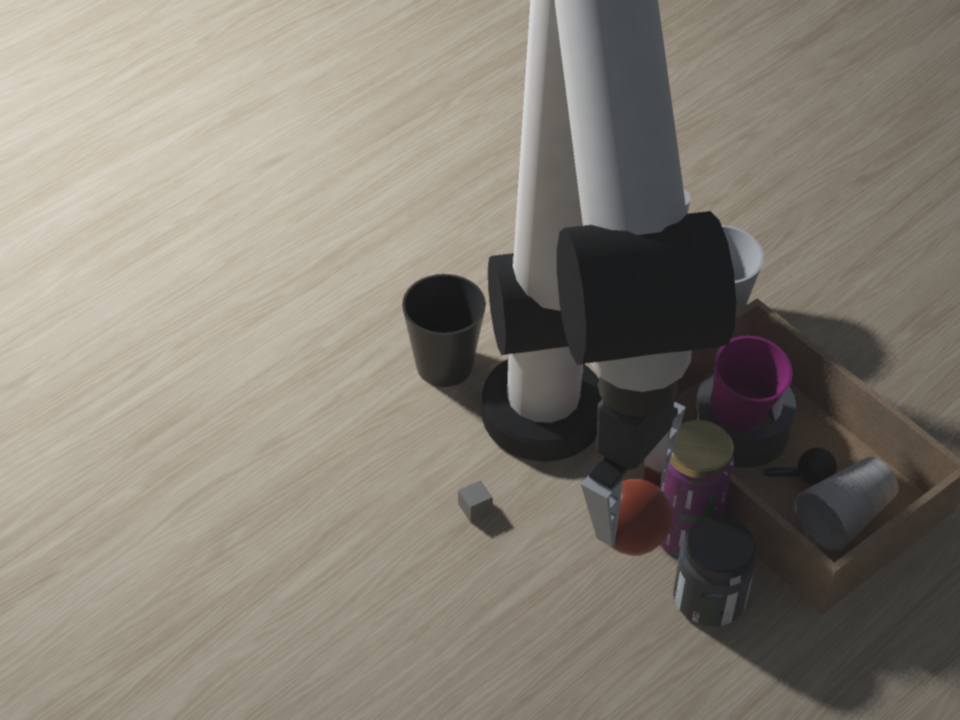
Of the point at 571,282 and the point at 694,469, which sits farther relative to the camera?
the point at 694,469

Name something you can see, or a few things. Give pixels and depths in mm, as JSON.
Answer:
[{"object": "cup", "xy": [444, 314], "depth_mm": 1862}]

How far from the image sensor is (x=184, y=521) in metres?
1.730

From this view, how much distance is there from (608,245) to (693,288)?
6.7 cm

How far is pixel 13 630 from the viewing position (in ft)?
5.387

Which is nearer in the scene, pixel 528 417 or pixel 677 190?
pixel 677 190

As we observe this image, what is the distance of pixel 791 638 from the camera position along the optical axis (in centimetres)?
164.7

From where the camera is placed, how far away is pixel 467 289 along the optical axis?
1.828 metres

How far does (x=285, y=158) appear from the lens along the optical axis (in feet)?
6.875

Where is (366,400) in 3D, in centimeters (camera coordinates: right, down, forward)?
(-12.4, 4.4, 183.9)

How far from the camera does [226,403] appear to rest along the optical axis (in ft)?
6.018

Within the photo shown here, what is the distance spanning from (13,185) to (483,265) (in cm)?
58.8

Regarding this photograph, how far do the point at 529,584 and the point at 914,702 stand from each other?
1.267 feet

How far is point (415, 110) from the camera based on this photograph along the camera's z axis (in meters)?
2.158

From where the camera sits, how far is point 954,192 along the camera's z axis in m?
2.069

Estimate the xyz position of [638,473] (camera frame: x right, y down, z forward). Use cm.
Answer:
(16.7, 12.0, 177.8)

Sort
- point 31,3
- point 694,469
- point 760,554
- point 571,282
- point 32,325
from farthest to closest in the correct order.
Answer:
1. point 31,3
2. point 32,325
3. point 760,554
4. point 694,469
5. point 571,282

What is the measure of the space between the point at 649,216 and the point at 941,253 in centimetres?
90.4
